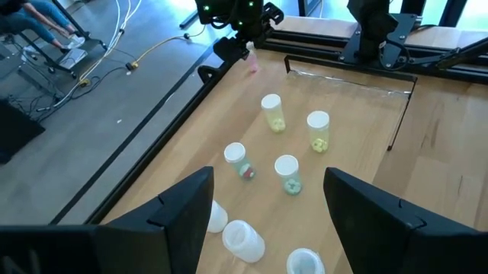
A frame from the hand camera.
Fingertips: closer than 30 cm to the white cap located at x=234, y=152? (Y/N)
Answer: Y.
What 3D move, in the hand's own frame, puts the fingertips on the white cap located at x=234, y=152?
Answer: The gripper should go 3 cm left, 6 cm down and 19 cm forward.
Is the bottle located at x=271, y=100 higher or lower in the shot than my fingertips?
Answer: The bottle located at x=271, y=100 is higher in the shot.
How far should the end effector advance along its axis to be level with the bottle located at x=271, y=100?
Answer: Roughly 24 cm ahead of the tips.
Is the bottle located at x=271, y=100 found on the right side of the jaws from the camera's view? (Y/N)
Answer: Y.
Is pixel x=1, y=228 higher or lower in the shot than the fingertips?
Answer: Pixel x=1, y=228 is lower in the shot.
